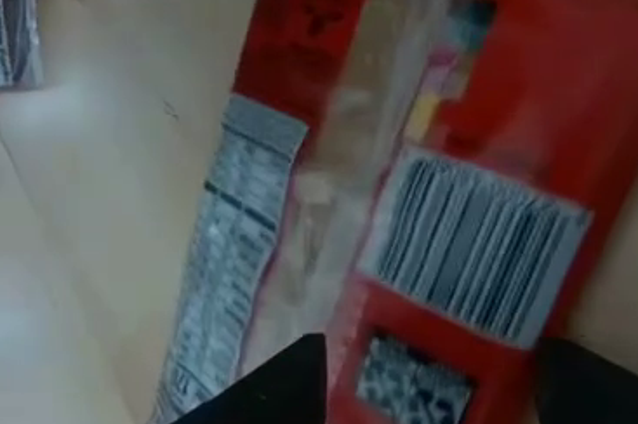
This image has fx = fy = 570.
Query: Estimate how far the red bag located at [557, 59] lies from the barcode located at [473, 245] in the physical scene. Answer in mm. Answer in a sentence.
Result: A straight line from the barcode located at [473, 245] to the red bag located at [557, 59] would be 37 millimeters long.
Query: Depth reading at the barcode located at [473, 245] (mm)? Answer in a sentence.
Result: Measured from the camera, the barcode located at [473, 245] is 109 millimeters away.
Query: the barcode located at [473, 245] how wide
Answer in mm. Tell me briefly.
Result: The barcode located at [473, 245] measures 29 millimeters across.
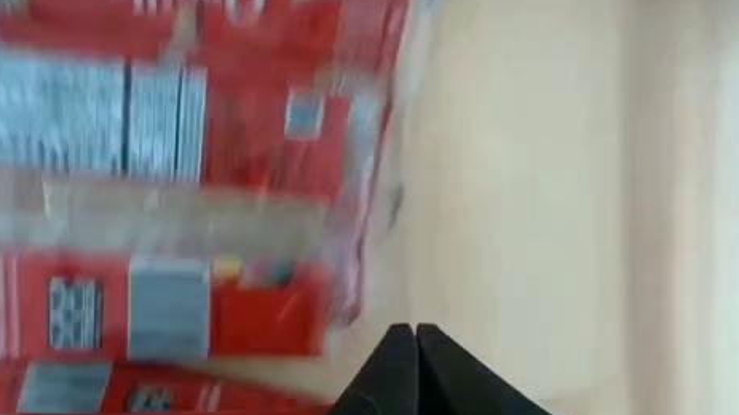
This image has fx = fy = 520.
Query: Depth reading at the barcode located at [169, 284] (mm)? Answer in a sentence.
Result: Measured from the camera, the barcode located at [169, 284] is 185 millimeters away.
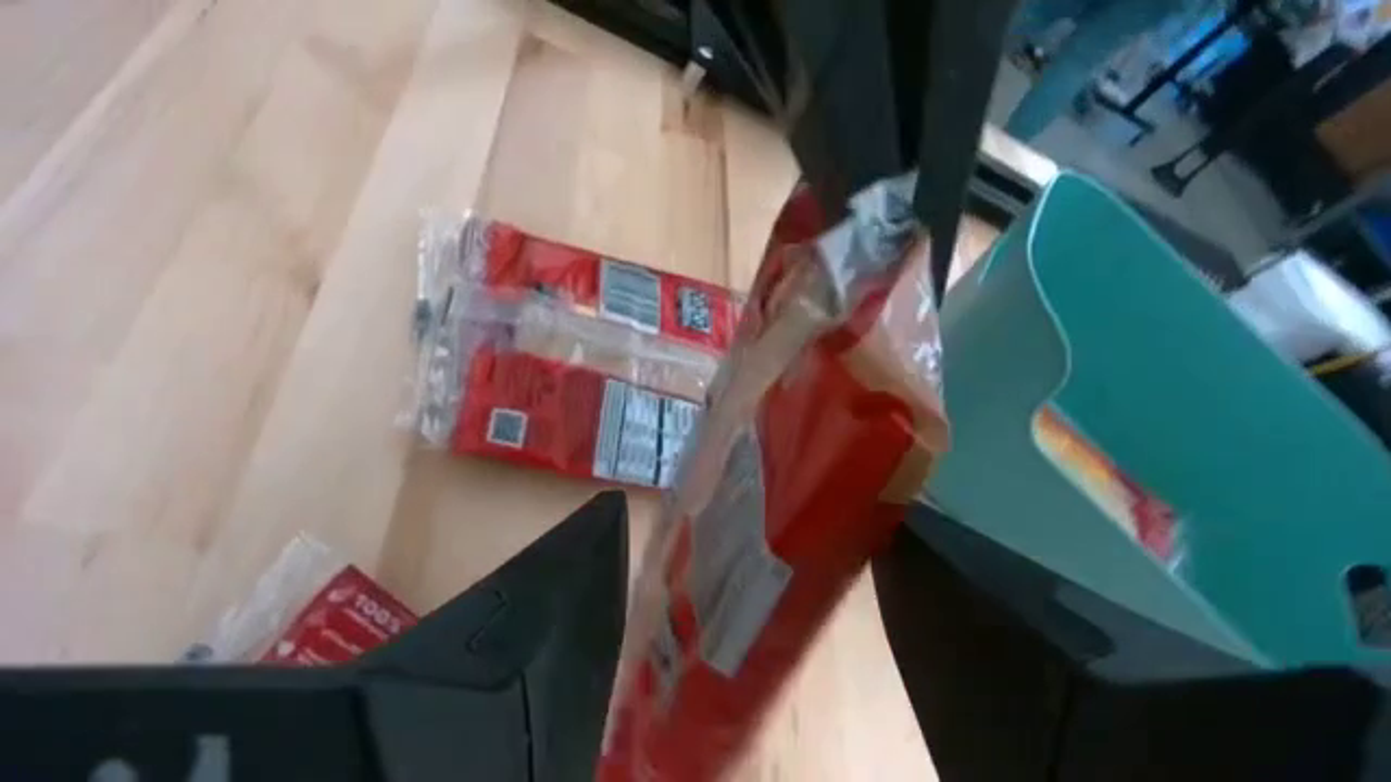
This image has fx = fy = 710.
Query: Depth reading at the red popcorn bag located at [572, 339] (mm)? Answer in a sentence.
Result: Measured from the camera, the red popcorn bag located at [572, 339] is 287 millimeters away.
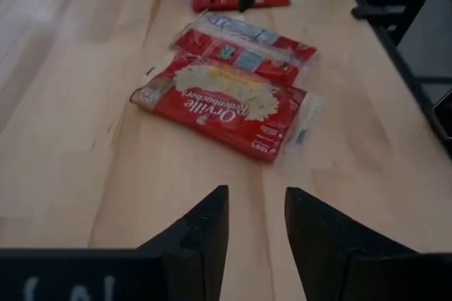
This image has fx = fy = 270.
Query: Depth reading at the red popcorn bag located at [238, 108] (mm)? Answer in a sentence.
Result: Measured from the camera, the red popcorn bag located at [238, 108] is 270 millimeters away.
